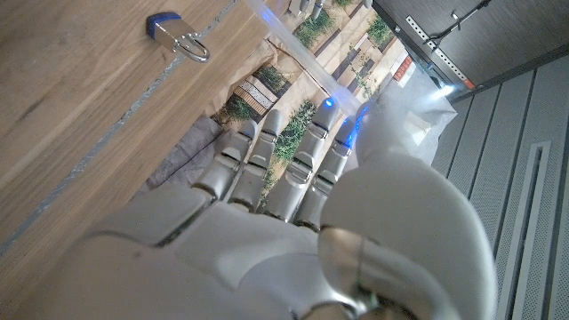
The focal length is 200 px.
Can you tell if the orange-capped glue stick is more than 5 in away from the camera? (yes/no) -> This photo doesn't show any orange-capped glue stick.
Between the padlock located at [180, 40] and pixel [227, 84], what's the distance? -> About 15.5 in, straight-line.
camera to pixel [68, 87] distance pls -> Depth: 8.8 in.
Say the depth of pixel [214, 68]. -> Maybe 20.4 in.
